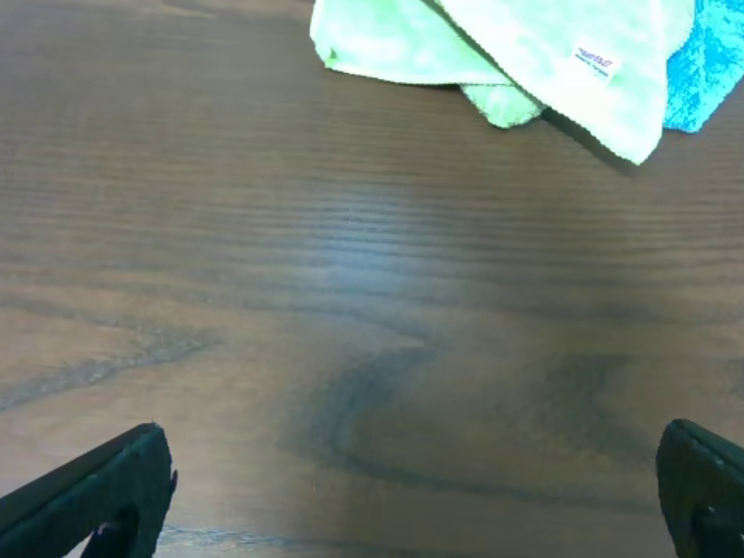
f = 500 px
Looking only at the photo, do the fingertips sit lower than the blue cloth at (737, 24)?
yes
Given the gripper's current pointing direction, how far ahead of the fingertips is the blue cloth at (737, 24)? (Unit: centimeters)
approximately 22 cm
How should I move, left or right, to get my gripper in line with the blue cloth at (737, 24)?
right
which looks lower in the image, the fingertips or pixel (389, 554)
pixel (389, 554)
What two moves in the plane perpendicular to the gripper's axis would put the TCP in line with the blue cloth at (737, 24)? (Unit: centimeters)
17 cm right / 8 cm up
